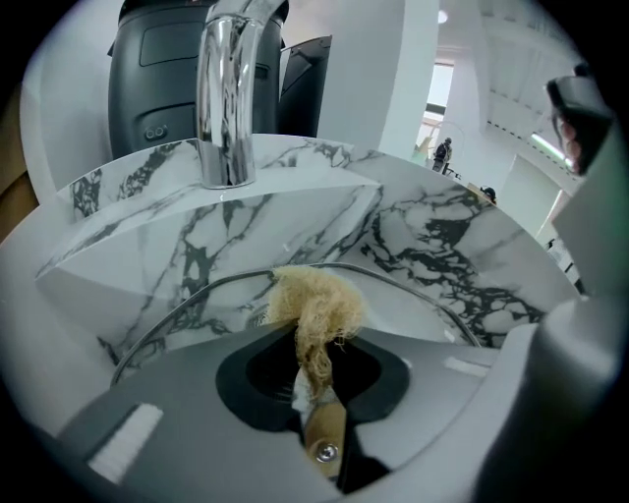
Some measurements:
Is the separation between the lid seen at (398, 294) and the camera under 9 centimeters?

nope

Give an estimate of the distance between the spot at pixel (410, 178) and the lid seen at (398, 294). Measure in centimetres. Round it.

17 centimeters

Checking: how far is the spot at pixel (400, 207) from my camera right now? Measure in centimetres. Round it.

19 centimeters

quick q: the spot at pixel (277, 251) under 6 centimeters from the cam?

nope

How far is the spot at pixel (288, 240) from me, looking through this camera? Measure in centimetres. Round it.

15 centimeters

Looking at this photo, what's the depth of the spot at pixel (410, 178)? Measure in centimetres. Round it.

16 centimeters

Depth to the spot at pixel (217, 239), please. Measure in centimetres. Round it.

10 centimeters

